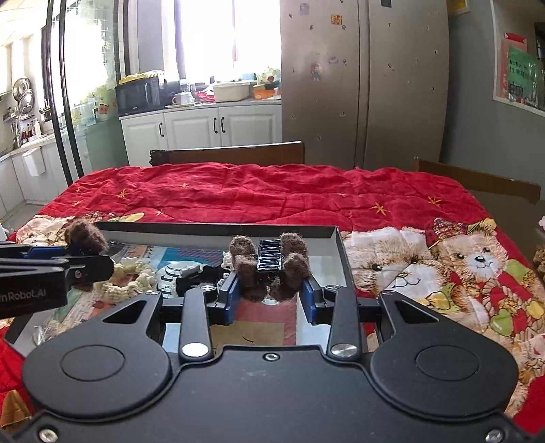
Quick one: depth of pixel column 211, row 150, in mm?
It's 698 mm away.

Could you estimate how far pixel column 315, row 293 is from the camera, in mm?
Close to 104 mm.

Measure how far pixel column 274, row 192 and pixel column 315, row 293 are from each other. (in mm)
Estimated: 331 mm.

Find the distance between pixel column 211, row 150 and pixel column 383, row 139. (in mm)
About 935 mm, straight-line.

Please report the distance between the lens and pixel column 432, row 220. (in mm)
It's roughly 331 mm from the lens.

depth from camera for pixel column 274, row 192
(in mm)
The depth is 427 mm.

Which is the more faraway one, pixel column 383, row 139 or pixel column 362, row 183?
Farther: pixel column 383, row 139

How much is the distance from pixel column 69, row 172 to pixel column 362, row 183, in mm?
Somewhere around 1922 mm.

